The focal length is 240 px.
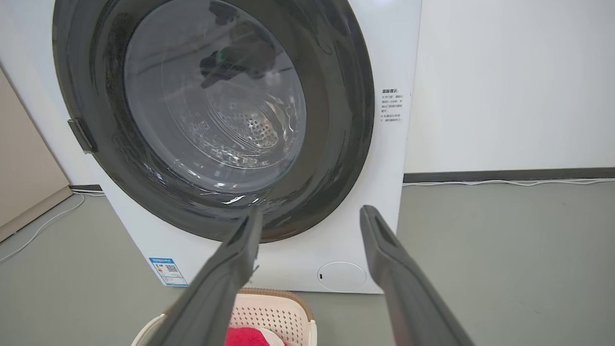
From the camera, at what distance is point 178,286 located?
0.681 meters

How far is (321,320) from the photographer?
58.0cm

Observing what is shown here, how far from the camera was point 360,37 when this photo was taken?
293mm

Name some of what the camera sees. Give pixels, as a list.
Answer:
- basket (273,312)

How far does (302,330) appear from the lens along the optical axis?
487 mm
